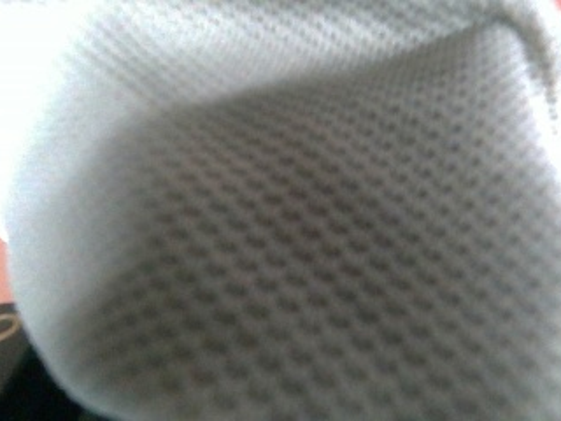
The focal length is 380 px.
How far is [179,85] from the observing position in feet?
0.21

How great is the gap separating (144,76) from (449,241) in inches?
2.17

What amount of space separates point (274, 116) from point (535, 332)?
1.84 inches

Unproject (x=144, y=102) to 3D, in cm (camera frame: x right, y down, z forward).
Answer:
(-2.2, -1.8, 6.4)

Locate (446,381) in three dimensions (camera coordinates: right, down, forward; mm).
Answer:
(19, 20, 42)

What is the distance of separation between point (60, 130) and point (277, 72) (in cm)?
3.8

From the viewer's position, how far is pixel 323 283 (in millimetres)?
48

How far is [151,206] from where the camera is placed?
54 mm

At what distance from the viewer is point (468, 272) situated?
0.05m

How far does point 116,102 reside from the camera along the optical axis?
0.211ft

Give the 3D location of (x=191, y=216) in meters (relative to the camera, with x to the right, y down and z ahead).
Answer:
(-0.012, 0.001, 0.053)

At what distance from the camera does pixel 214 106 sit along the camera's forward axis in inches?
2.51

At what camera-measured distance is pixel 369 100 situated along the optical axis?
0.06 meters

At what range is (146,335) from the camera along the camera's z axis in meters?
0.05

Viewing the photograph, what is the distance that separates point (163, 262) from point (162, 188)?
11 millimetres

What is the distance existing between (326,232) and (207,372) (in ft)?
0.07

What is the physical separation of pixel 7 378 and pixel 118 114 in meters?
0.04

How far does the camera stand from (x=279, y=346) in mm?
45
